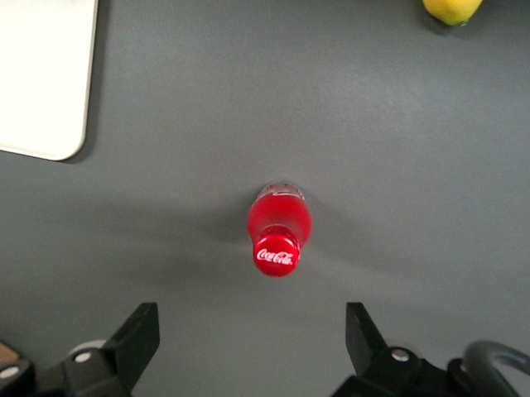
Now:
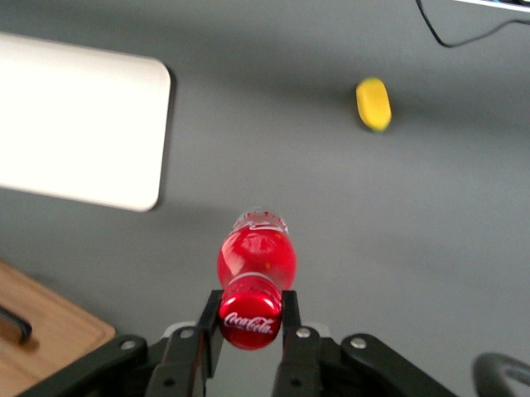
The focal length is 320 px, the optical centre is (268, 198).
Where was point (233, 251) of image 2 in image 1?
moved
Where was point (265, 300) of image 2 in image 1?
moved
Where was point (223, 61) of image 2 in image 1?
out of view
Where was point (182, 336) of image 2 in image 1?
on the gripper
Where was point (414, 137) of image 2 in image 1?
[515, 42]
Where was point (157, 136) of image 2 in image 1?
[84, 35]
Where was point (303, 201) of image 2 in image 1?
[324, 149]
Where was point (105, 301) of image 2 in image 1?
[3, 309]
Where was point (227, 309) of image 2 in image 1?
moved
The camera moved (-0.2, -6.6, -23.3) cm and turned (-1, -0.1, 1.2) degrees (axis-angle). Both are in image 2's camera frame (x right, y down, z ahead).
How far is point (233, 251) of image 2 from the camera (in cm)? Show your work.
In image 1: it moved, so can't triangulate
Depth ≈ 17.5 cm
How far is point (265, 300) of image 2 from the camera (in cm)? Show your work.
In image 1: it moved, so can't triangulate
Depth ≈ 12.6 cm
